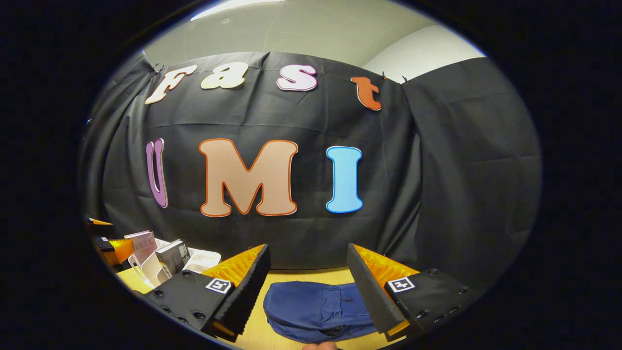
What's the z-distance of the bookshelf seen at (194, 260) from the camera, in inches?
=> 13.0
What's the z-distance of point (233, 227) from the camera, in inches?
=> 20.3
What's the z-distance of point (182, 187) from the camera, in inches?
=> 18.5
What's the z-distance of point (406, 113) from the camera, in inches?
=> 27.5
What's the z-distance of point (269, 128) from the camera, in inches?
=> 22.1
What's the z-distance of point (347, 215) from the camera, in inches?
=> 23.8
